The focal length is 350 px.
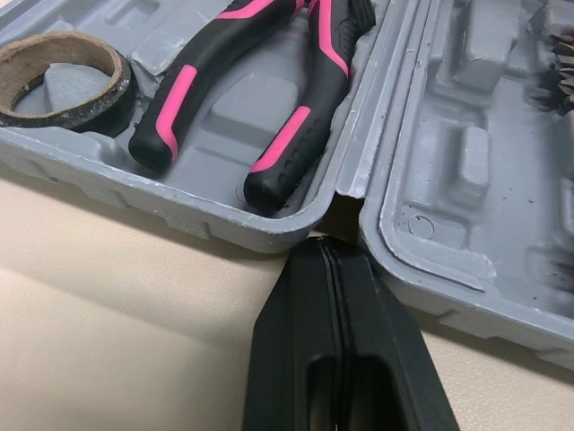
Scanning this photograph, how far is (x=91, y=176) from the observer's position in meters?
0.092

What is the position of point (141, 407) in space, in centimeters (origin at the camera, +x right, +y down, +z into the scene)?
(-3.5, 4.5, 8.1)

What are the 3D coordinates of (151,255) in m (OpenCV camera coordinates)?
(-0.039, 0.012, 0.099)

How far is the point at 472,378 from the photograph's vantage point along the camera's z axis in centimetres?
8.7

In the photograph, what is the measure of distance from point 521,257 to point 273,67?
0.102 meters

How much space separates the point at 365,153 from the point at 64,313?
89 mm

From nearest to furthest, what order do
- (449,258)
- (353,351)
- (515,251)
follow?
(353,351), (449,258), (515,251)

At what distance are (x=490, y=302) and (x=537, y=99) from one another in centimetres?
10.0

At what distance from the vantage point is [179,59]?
0.355 feet

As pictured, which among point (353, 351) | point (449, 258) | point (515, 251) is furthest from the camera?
point (515, 251)

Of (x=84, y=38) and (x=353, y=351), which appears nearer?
(x=353, y=351)

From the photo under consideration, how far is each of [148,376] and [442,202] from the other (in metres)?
0.093

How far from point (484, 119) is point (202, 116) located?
0.100 metres

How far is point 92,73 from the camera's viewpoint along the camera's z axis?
11.8cm

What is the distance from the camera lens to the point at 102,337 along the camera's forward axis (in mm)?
89

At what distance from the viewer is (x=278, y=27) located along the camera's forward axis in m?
0.132

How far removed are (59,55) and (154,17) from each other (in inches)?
1.63

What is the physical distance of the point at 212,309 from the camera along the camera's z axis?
0.093 metres

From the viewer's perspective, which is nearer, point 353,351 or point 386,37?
point 353,351

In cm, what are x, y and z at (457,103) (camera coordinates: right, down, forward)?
(6.2, -4.0, 12.9)

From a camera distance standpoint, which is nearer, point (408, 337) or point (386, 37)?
point (408, 337)

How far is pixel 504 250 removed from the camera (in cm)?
10.1

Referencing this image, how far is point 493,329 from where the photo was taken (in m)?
0.083
